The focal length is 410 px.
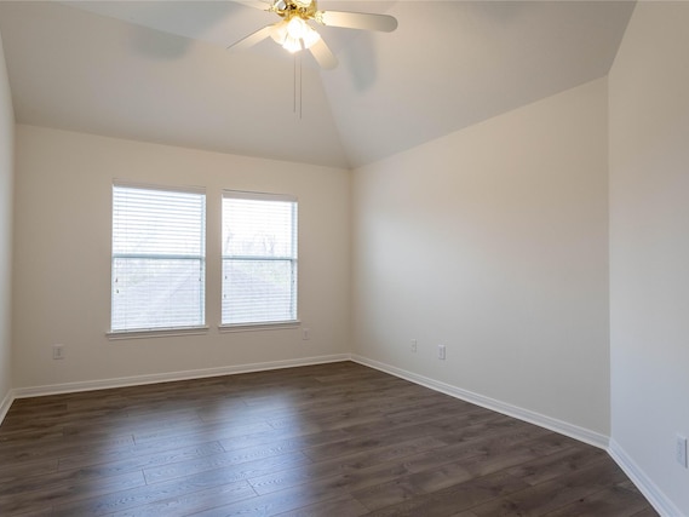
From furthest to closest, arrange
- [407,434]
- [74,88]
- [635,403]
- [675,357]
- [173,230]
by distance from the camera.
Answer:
[173,230] > [74,88] > [407,434] > [635,403] > [675,357]

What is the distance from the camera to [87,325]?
4023mm

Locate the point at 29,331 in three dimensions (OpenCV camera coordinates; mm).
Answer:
(-2953, 681, 3778)

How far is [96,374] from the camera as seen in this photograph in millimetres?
4052

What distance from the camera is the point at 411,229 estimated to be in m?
4.56

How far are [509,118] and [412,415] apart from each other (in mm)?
2606

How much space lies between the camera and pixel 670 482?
207 centimetres

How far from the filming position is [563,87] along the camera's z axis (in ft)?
10.1

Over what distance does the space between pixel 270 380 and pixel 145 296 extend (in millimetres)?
1606

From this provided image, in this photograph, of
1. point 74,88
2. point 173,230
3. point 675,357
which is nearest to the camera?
point 675,357

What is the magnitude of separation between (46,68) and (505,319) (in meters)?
4.43

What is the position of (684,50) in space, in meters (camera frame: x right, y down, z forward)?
(1.60, -0.98, 1.99)

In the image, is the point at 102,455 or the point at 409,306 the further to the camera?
the point at 409,306

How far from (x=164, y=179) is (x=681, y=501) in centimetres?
471

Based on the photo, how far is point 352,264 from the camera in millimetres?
5522

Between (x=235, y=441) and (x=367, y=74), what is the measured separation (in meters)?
3.39

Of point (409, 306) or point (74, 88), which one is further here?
point (409, 306)

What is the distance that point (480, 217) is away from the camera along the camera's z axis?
3765 millimetres

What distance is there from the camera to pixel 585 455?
271cm

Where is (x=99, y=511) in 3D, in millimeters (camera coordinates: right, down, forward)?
(-1201, 1242, 1988)

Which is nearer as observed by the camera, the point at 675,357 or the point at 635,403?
the point at 675,357

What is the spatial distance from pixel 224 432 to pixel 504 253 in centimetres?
265

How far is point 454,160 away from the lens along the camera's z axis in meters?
4.03
